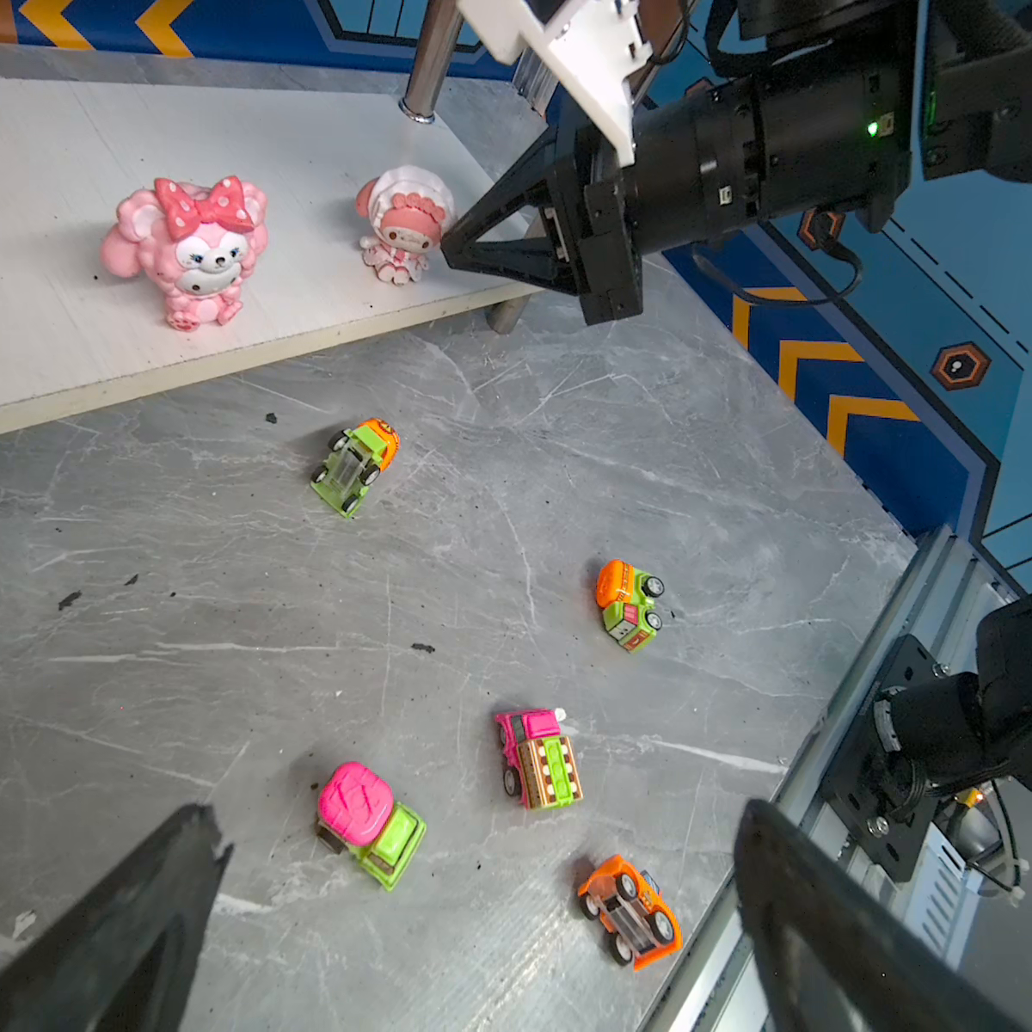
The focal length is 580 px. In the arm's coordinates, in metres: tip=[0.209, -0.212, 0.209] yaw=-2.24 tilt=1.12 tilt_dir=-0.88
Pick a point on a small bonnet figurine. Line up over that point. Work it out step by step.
Small bonnet figurine: at (403, 224)
Spot straight below the gripper: (282, 901)
Offset right in the picture ≈ -0.004 m
Offset up in the picture ≈ 0.295 m
Picture right, in the arm's axes = (cos(yaw), sin(yaw)) = (cos(-2.24), sin(-2.24)) = (-0.620, -0.784)
Picture up, in the arm's axes = (-sin(yaw), cos(yaw)) = (0.784, -0.620)
Move = offset right × picture right + offset up × picture up = -0.004 × (-0.620, -0.784) + 0.295 × (0.784, -0.620) = (0.234, -0.180) m
Goal = tip + move = (0.209, -0.212) + (0.234, -0.180) = (0.443, -0.392) m
Distance to move = √(0.234² + (-0.180)²) = 0.295 m
Already lined up (within 0.02 m)? 0.295 ≥ 0.02, so no
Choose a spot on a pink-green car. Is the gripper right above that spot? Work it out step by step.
Pink-green car: at (369, 822)
Spot straight below the gripper: (282, 901)
Offset right in the picture ≈ 0.025 m
Offset up in the picture ≈ 0.025 m
Picture right, in the arm's axes = (cos(yaw), sin(yaw)) = (cos(-2.24), sin(-2.24)) = (-0.620, -0.784)
Picture up, in the arm's axes = (-sin(yaw), cos(yaw)) = (0.784, -0.620)
Move = offset right × picture right + offset up × picture up = 0.025 × (-0.620, -0.784) + 0.025 × (0.784, -0.620) = (0.004, -0.035) m
Goal = tip + move = (0.209, -0.212) + (0.004, -0.035) = (0.213, -0.247) m
Distance to move = √(0.004² + (-0.035)²) = 0.035 m
Lined up (within 0.02 m)? 0.035 ≥ 0.02, so no
